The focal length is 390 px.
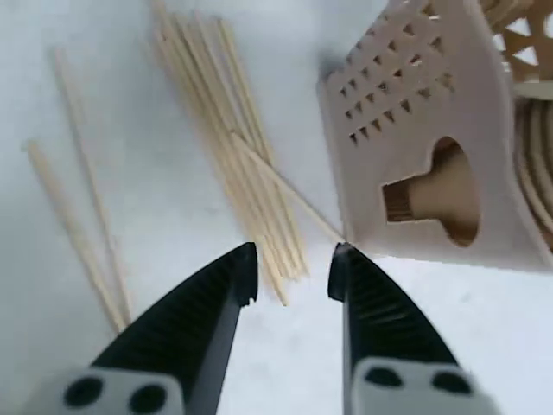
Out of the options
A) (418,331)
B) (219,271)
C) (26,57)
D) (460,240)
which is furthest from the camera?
(26,57)

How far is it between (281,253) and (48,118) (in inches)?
6.60

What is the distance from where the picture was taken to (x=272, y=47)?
0.946ft

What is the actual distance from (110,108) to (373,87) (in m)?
0.164

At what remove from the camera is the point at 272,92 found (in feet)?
0.928

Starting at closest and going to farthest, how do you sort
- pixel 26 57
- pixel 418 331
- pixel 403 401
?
pixel 403 401 → pixel 418 331 → pixel 26 57

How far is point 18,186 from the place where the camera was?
8.99 inches

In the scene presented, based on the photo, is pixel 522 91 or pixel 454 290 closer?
pixel 522 91

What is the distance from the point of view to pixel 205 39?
27.4cm

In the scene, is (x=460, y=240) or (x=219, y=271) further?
(x=460, y=240)

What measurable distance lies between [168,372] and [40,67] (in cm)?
23.7

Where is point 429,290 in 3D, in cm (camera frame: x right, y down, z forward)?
(10.9, 6.3, 29.6)

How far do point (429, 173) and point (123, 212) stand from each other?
0.588 ft

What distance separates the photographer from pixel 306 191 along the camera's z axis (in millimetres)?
279

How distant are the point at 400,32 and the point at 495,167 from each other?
8.3 centimetres

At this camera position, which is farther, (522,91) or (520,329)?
(520,329)

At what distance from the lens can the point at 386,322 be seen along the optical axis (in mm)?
96

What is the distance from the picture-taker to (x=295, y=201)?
27.5 centimetres

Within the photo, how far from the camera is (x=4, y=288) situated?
0.220m

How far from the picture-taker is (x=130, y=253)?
0.241m

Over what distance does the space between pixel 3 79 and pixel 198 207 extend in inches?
5.45

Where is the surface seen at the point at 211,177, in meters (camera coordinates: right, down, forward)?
(-0.050, -0.020, 0.261)

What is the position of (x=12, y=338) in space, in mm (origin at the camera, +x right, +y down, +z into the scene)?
(-153, 73, 218)
